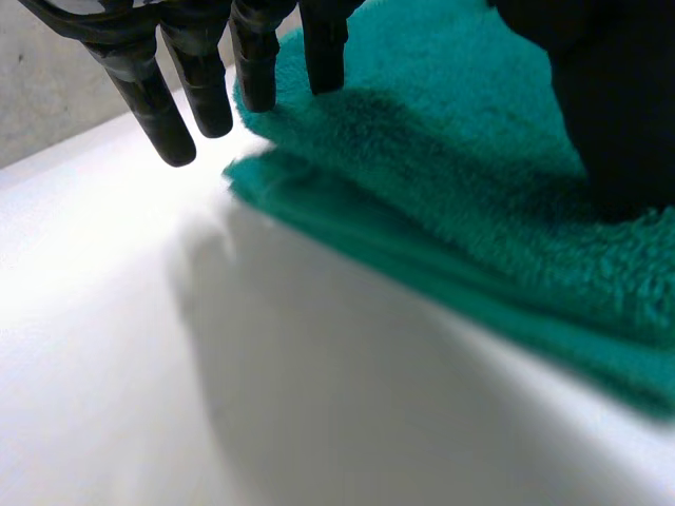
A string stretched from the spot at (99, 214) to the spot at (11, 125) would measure 267 mm.
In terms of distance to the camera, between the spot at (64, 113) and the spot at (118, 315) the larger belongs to the spot at (64, 113).
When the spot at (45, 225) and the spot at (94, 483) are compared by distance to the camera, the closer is the spot at (94, 483).
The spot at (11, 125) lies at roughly 510 mm from the camera.
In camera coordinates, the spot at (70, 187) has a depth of 423 mm.
